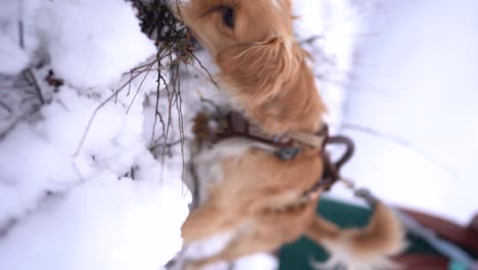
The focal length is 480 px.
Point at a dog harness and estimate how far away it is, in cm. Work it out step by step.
Location: (279, 144)
Endpoints: (195, 118), (342, 165)
Apparent span = sqrt((342 - 195)**2 + (165 - 118)**2) = 154 px
Real span ~ 20.0 cm
Distance = focal length * real span / apparent span = 480 * 20.0 / 154 = 62.3 cm
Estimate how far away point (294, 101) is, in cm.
59.6
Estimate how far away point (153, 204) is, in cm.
42.1
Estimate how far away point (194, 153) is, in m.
0.640
